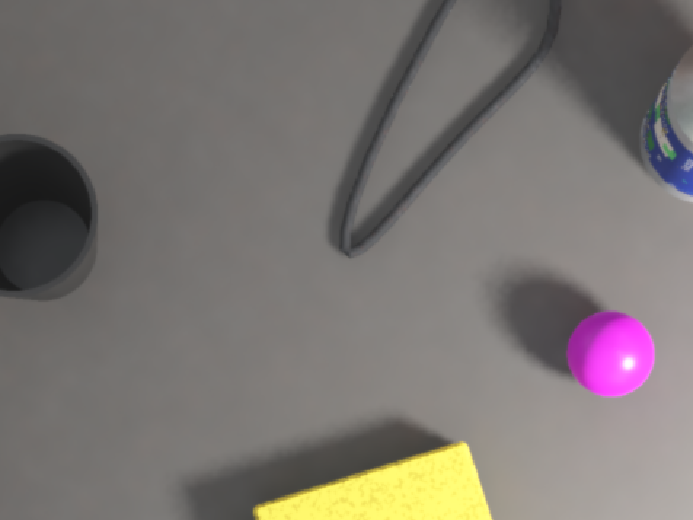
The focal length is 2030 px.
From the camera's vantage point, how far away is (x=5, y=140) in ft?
3.17

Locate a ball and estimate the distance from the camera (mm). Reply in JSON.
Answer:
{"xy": [610, 353], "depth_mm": 1005}

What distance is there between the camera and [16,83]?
1.07 m

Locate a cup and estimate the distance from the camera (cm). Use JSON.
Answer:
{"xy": [18, 219], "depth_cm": 105.4}

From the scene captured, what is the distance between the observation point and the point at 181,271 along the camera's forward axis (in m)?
1.05

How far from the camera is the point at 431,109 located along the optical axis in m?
1.07

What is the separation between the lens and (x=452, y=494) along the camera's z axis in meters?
1.01

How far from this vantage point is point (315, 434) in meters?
1.04
